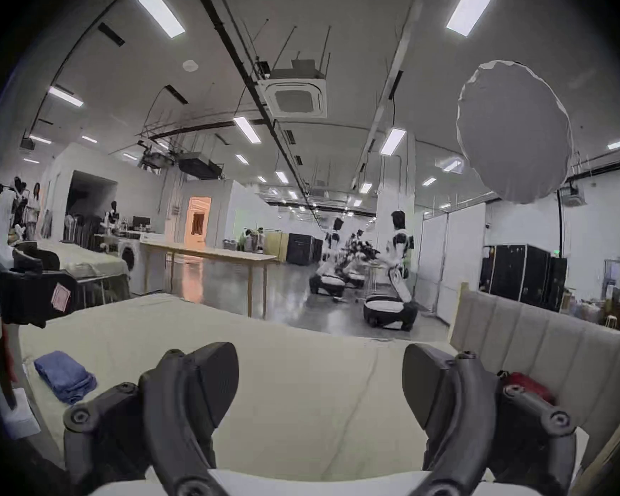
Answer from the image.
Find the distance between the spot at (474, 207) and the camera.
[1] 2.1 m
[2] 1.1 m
1

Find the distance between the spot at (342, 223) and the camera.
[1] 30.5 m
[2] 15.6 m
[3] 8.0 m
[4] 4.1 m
4

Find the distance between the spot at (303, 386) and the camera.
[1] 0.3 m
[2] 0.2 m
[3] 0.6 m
3

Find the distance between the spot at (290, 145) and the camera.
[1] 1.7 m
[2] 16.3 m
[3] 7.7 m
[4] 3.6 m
3

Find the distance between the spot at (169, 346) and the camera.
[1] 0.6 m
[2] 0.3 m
1

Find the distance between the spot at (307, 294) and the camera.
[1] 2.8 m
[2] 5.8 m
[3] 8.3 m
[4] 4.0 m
4

